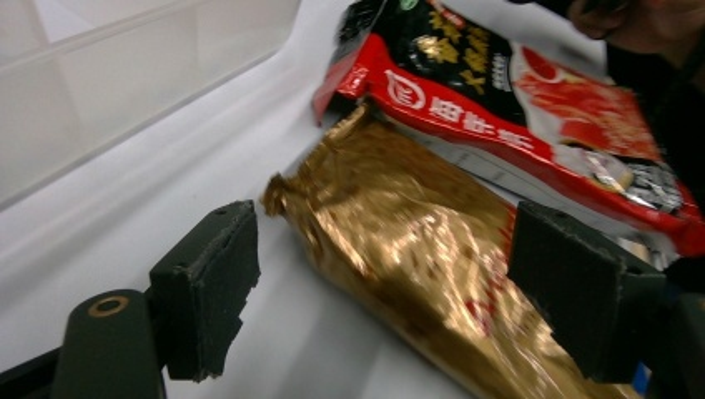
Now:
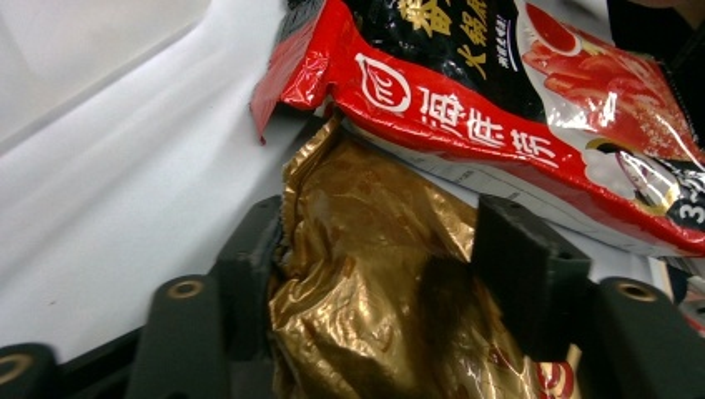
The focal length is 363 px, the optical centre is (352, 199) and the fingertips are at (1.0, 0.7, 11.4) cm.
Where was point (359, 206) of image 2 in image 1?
[374, 161]
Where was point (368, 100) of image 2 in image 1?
[393, 98]
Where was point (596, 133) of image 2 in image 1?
[566, 135]
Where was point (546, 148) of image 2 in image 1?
[524, 142]
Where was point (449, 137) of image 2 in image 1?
[450, 126]
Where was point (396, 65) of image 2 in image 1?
[415, 80]
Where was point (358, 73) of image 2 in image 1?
[387, 81]
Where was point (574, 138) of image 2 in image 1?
[548, 137]
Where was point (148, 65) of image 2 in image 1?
[248, 73]
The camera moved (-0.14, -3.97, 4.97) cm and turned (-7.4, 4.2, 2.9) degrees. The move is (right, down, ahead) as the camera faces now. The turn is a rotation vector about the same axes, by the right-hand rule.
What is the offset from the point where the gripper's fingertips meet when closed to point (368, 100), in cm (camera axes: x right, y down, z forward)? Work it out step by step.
Match in image 1: (393, 98)
Lens distortion: small
With the camera's turn undone = (393, 98) rotated by (7.4, -4.2, -2.9) degrees = (361, 45)
Disparity in y = 45 - 100 = -55 px
Pixels from centre = 45 - 199 = -154 px
Depth = (focal length · move down - pixels from centre · move ahead) / disparity = (363 · (-3.97) - (-154) · 4.97) / (-55) = (-1441.11 - (-765.38)) / (-55) = -675.73 / (-55) = 12.3 cm
Right of the camera = (x - centre x) · depth / focal length = (368 - 352) · 12.3 / 363 = 0.5 cm
Down from the camera = (y - centre y) · depth / focal length = (100 - 199) · 12.3 / 363 = -3.4 cm
From the fingertips = (right, down, depth) - fingertips = (0.5, -3.4, 12.3) - (1.0, 0.7, 11.4) = (-0.5, -4.1, 0.9) cm
Between the fingers? no
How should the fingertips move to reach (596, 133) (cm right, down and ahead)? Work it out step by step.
Match in image 1: (566, 135)
Lens distortion: small
With the camera's turn undone = (566, 135) rotated by (7.4, -4.2, -2.9) degrees = (533, 79)
Disparity in x = 533 - 596 = -63 px
Pixels from centre = 533 - 352 = 181 px
Depth = (focal length · move right - pixels from centre · move ahead) / disparity = (363 · (-0.14) - 181 · 4.97) / (-63) = (-50.82 - 899.57) / (-63) = -950.39 / (-63) = 15.1 cm
Right of the camera ≈ 10.3 cm
Down from the camera ≈ -2.8 cm
From the fingertips = (right, down, depth) - fingertips = (10.3, -2.8, 15.1) - (1.0, 0.7, 11.4) = (9.3, -3.5, 3.7) cm
Between the fingers? no
